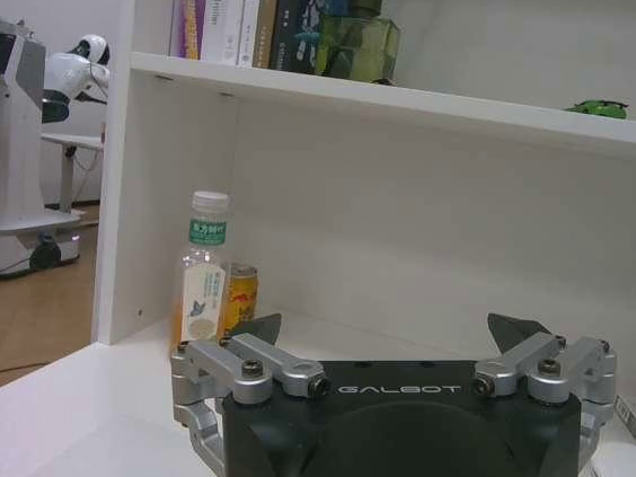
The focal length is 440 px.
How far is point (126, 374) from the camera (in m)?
0.48
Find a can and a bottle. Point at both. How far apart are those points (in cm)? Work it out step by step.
Can: at (239, 309), depth ≈ 59.1 cm
Bottle: at (201, 281), depth ≈ 49.8 cm
Difference in the image plane ≈ 5.4 cm
Depth difference = 59.1 - 49.8 = 9.3 cm
Distance = √(difference in the image plane² + depth difference²) = √(5.4² + 9.3²) = 10.8 cm
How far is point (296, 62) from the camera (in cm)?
50.2
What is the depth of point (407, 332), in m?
0.69
